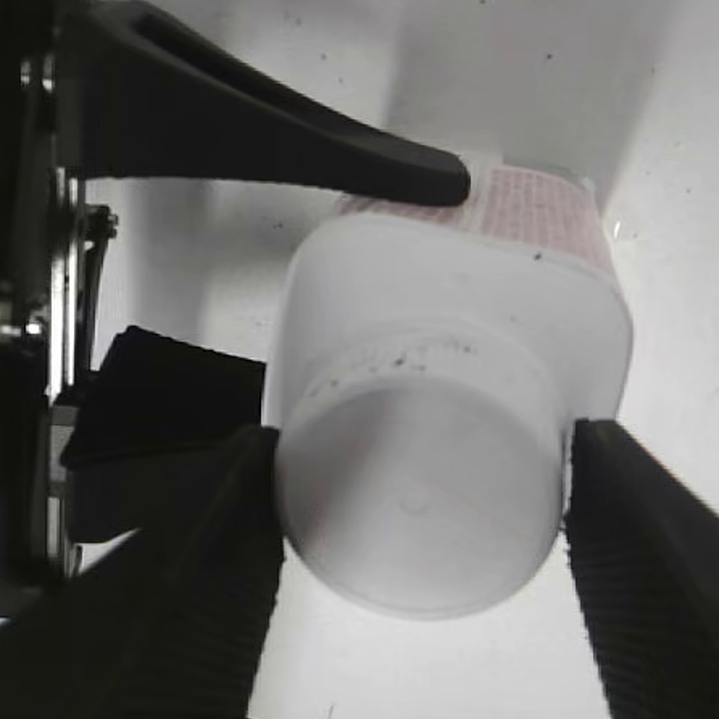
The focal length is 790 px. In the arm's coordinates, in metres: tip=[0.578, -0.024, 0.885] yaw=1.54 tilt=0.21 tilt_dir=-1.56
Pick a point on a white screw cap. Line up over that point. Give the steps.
White screw cap: at (419, 498)
Spot straight below the gripper: (428, 481)
Error right in the image: about 0.003 m
Error up in the image: about 0.009 m (measured in the arm's xy plane; from this camera angle, the point appears below the landing spot)
Image right, in the arm's axes = (cos(yaw), sin(yaw)) = (cos(1.54), sin(1.54)) = (0.031, 1.000)
Image up, in the arm's axes = (-sin(yaw), cos(yaw)) = (-1.000, 0.031)
Move = error right * image right + error up * image up = 0.003 * (0.031, 1.000) + 0.009 * (-1.000, 0.031) = (-0.009, 0.003) m
Goal = tip + move = (0.578, -0.024) + (-0.009, 0.003) = (0.569, -0.021) m
Length of the move = sqrt((-0.009)^2 + 0.003^2) = 0.009 m
Lined up before moving (within 0.02 m)? 0.009 < 0.02, so yes
